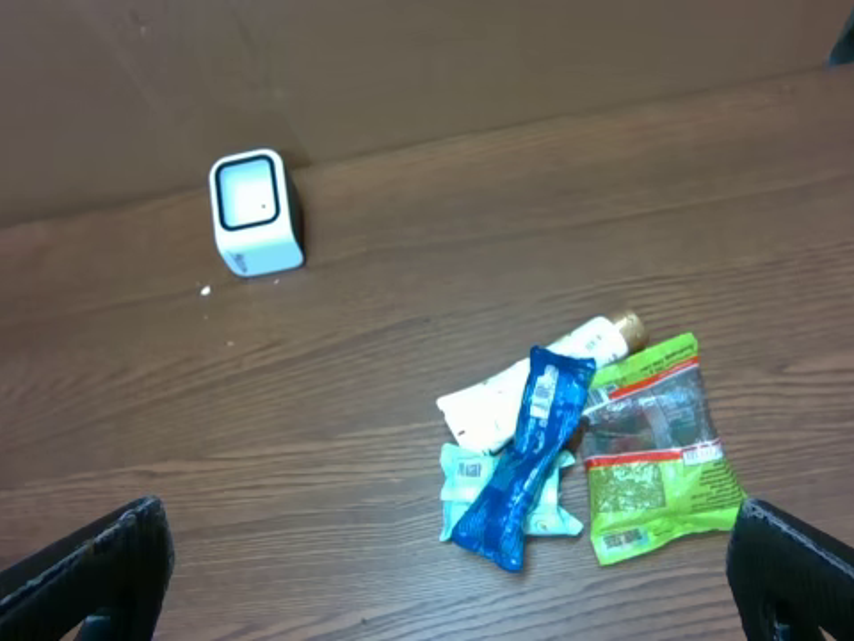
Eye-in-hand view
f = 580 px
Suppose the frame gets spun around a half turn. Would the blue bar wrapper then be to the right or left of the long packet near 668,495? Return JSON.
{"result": "right"}
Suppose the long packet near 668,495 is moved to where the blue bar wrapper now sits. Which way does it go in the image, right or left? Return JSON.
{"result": "left"}
